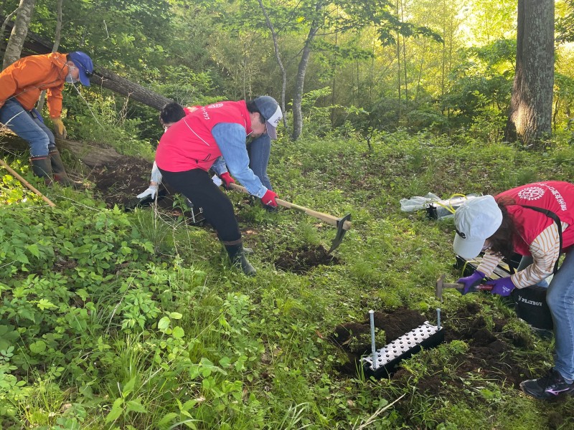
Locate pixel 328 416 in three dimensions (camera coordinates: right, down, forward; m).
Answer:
(0.24, 1.18, 2.19)

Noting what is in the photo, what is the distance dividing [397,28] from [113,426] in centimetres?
770

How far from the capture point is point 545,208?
2338 millimetres

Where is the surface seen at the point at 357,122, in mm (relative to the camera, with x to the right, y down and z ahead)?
(2506, -3269, 13219)

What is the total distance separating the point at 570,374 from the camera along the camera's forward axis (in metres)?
2.46

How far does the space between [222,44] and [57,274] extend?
10.8 meters

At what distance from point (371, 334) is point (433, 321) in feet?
2.84

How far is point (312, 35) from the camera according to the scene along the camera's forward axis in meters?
7.59

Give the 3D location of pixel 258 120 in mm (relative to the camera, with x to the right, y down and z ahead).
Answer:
(-259, -869, 3408)

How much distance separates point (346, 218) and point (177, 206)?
2314 millimetres

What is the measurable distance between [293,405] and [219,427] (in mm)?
549

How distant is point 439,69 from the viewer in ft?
45.7

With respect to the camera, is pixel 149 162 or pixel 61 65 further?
pixel 149 162

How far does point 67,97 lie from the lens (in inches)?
258

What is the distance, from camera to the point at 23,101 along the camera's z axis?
14.0 feet

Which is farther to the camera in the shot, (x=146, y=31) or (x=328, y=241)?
(x=146, y=31)

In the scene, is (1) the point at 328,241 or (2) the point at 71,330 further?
(1) the point at 328,241

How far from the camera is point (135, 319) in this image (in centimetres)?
219

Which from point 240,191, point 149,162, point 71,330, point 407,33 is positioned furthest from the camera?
point 407,33

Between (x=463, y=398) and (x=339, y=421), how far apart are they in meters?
0.88

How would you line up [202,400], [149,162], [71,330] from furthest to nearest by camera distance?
1. [149,162]
2. [71,330]
3. [202,400]

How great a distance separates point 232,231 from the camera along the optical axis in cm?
344

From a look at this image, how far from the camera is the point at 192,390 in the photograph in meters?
2.05
